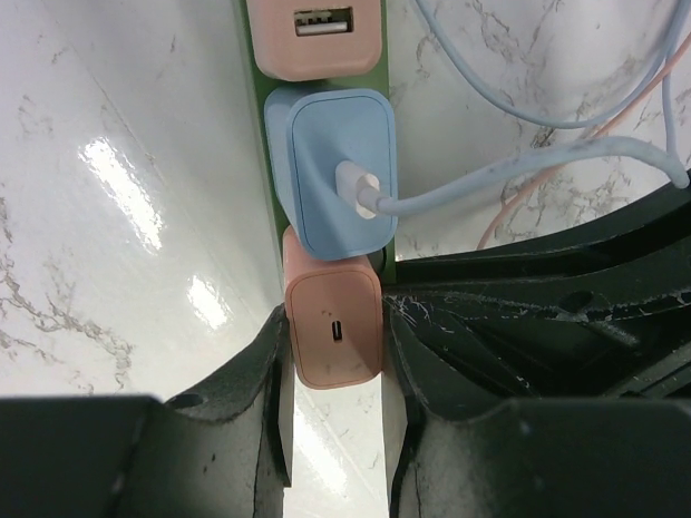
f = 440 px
depth at pixel (211, 261) = 18.6 cm
pixel (328, 335) observed depth = 12.9 cm
distance between pixel (156, 91) and pixel (272, 266) = 8.3 cm
pixel (272, 266) distance from viewpoint = 19.6 cm
point-to-point distance pixel (450, 89)–pixel (396, 449) = 14.9 cm
pixel (450, 89) or pixel (156, 91) farther away = Pixel (450, 89)
nearer item, pixel (396, 449) vs pixel (479, 57) = Pixel (396, 449)
est. distance pixel (328, 335) to pixel (479, 57) = 13.3 cm
